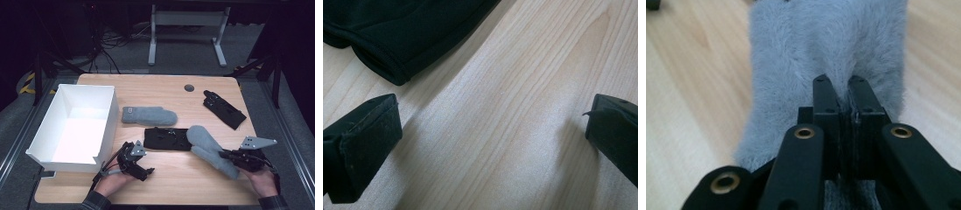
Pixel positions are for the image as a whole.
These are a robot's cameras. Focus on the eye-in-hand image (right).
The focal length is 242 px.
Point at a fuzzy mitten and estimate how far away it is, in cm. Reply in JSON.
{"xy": [844, 27], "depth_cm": 11.7}
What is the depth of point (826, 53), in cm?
11.9
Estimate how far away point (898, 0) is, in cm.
13.9
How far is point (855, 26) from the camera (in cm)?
12.0
